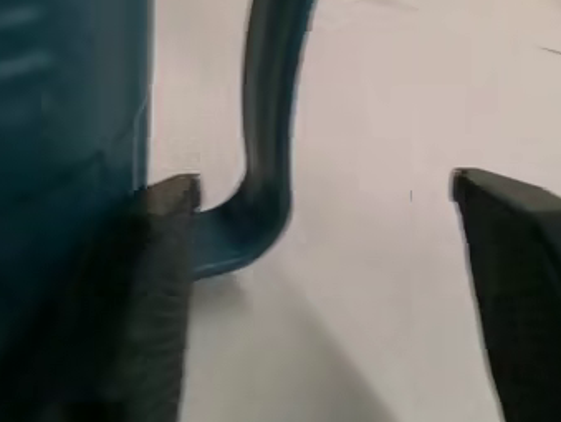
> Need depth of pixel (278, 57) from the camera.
11.6 cm.
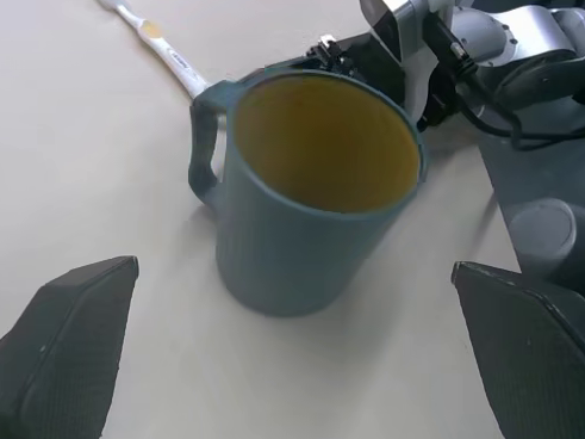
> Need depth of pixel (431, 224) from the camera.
31.0 cm.
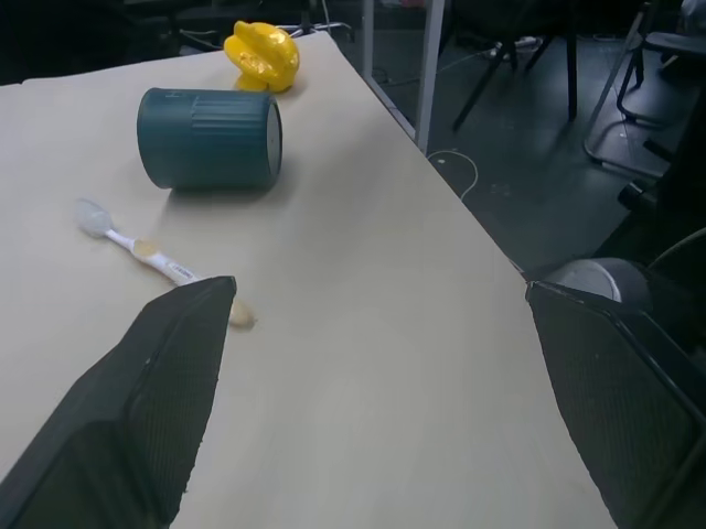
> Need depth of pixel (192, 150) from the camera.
34.5 cm.
